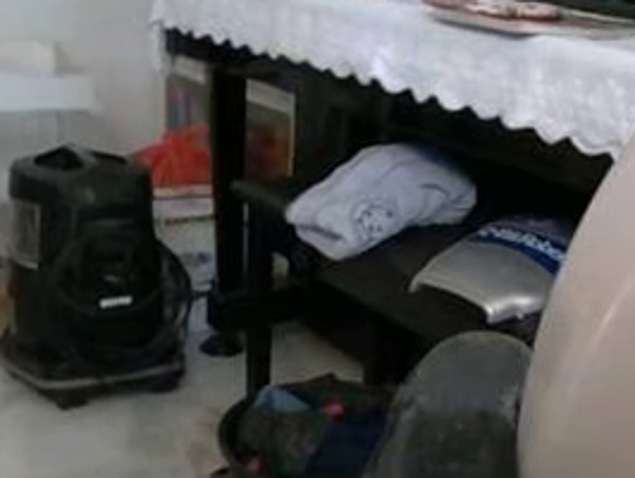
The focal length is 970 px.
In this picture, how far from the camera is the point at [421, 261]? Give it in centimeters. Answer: 117.6 cm.
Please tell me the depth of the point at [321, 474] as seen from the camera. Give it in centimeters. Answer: 105.6 cm.
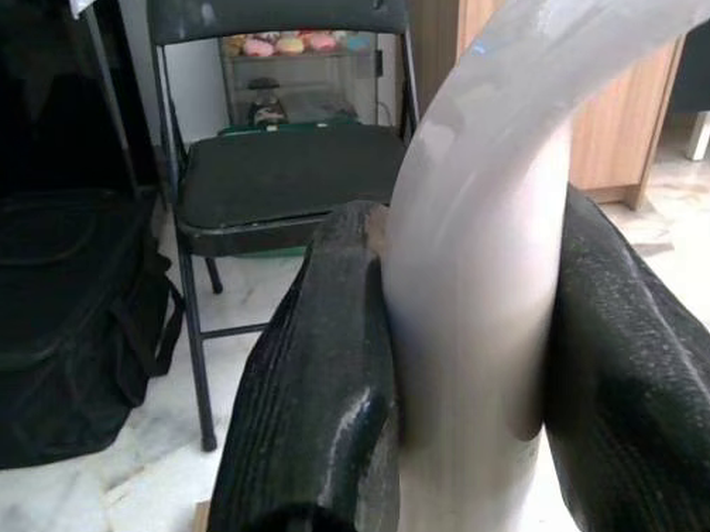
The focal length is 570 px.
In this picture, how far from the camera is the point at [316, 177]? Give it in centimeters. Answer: 84.5 cm.
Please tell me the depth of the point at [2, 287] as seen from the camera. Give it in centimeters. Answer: 92.2 cm.
